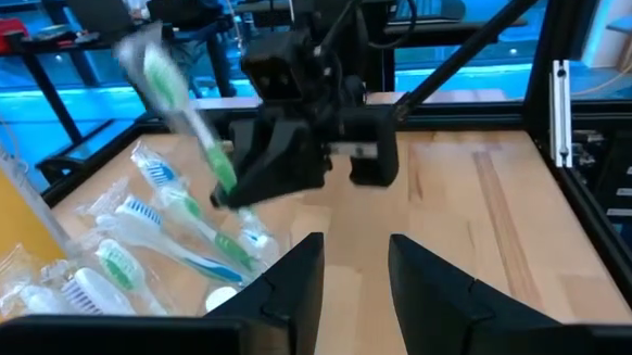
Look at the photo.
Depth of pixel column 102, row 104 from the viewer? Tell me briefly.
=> Along the camera's viewing axis, pixel column 102, row 104 is 3.409 m out.
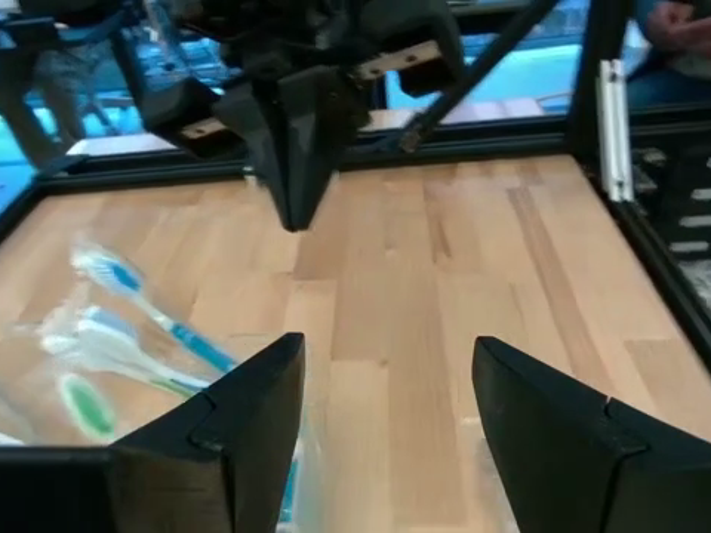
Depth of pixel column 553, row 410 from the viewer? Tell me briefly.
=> Along the camera's viewing axis, pixel column 553, row 410 is 0.073 m out.
